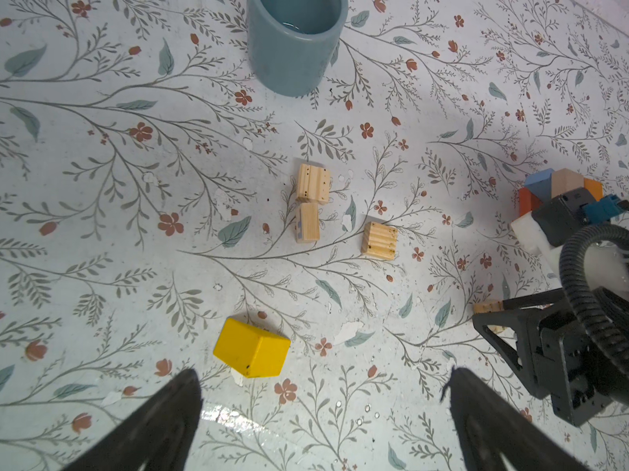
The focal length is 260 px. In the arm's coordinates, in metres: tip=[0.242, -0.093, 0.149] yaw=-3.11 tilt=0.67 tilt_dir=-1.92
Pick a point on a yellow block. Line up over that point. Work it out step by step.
Yellow block: at (252, 349)
Going straight down, the gripper lands at: (278, 320)
Error right in the image ≈ -0.022 m
Error up in the image ≈ -0.014 m
Image right, in the arm's axes = (cos(yaw), sin(yaw)) = (cos(-3.11), sin(-3.11)) = (-1.000, -0.032)
Image up, in the arm's axes = (-sin(yaw), cos(yaw)) = (0.032, -1.000)
Move = error right · image right + error up · image up = -0.022 · (-1.000, -0.032) + (-0.014) · (0.032, -1.000) = (0.022, 0.015) m
New position = tip + move = (0.242, -0.093) + (0.022, 0.015) = (0.264, -0.078) m
Length of the move = √(0.022² + 0.015²) = 0.027 m
Lined up to begin with (within 0.02 m)? 0.027 ≥ 0.02, so no
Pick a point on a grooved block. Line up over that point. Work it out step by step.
Grooved block: at (380, 236)
Going straight down, the gripper lands at: (278, 320)
Error right in the image ≈ 0.094 m
Error up in the image ≈ 0.071 m
Image right, in the arm's axes = (cos(yaw), sin(yaw)) = (cos(-3.11), sin(-3.11)) = (-1.000, -0.032)
Image up, in the arm's axes = (-sin(yaw), cos(yaw)) = (0.032, -1.000)
Move = error right · image right + error up · image up = 0.094 · (-1.000, -0.032) + 0.071 · (0.032, -1.000) = (-0.092, -0.074) m
New position = tip + move = (0.242, -0.093) + (-0.092, -0.074) = (0.150, -0.167) m
Length of the move = √((-0.092)² + (-0.074)²) = 0.118 m
Lined up to begin with (within 0.02 m)? 0.118 ≥ 0.02, so no
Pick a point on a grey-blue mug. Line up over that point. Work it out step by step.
Grey-blue mug: at (296, 46)
Going straight down, the gripper lands at: (278, 320)
Error right in the image ≈ 0.000 m
Error up in the image ≈ 0.194 m
Image right, in the arm's axes = (cos(yaw), sin(yaw)) = (cos(-3.11), sin(-3.11)) = (-1.000, -0.032)
Image up, in the arm's axes = (-sin(yaw), cos(yaw)) = (0.032, -1.000)
Move = error right · image right + error up · image up = 0.000 · (-1.000, -0.032) + 0.194 · (0.032, -1.000) = (0.006, -0.194) m
New position = tip + move = (0.242, -0.093) + (0.006, -0.194) = (0.248, -0.287) m
Length of the move = √(0.006² + (-0.194)²) = 0.194 m
Lined up to begin with (within 0.02 m)? 0.194 ≥ 0.02, so no
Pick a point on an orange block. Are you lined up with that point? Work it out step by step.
Orange block: at (530, 198)
Going straight down, the gripper lands at: (278, 320)
Error right in the image ≈ 0.301 m
Error up in the image ≈ 0.124 m
Image right, in the arm's axes = (cos(yaw), sin(yaw)) = (cos(-3.11), sin(-3.11)) = (-1.000, -0.032)
Image up, in the arm's axes = (-sin(yaw), cos(yaw)) = (0.032, -1.000)
Move = error right · image right + error up · image up = 0.301 · (-1.000, -0.032) + 0.124 · (0.032, -1.000) = (-0.297, -0.134) m
New position = tip + move = (0.242, -0.093) + (-0.297, -0.134) = (-0.055, -0.227) m
Length of the move = √((-0.297)² + (-0.134)²) = 0.326 m
Lined up (within 0.02 m)? 0.326 ≥ 0.02, so no
